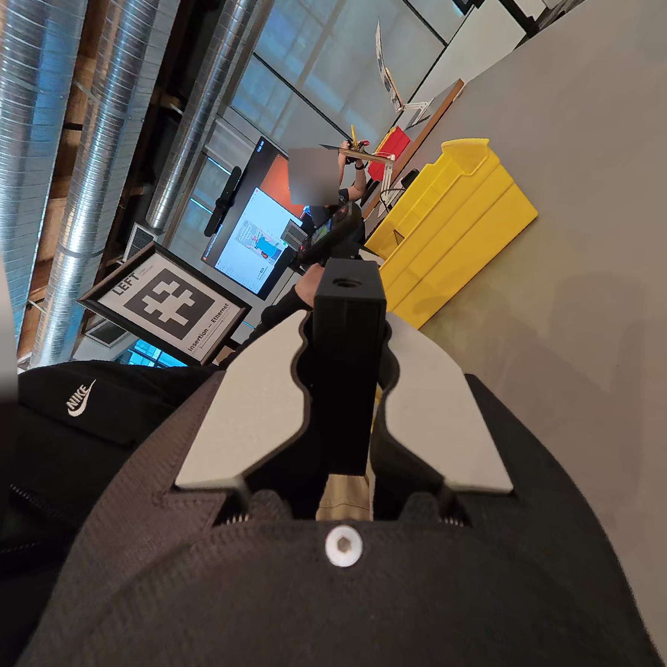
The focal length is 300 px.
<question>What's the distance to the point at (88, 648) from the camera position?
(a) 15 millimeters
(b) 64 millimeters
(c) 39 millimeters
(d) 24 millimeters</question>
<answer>(c)</answer>
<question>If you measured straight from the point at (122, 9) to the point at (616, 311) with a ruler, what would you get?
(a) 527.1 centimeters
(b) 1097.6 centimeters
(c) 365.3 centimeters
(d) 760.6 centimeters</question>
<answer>(c)</answer>
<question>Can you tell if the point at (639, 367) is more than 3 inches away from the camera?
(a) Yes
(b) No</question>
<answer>(a)</answer>
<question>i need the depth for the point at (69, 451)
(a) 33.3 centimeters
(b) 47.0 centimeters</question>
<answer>(a)</answer>
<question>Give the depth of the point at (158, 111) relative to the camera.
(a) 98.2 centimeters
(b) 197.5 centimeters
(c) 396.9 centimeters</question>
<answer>(c)</answer>
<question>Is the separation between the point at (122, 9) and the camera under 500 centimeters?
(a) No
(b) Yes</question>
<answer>(b)</answer>
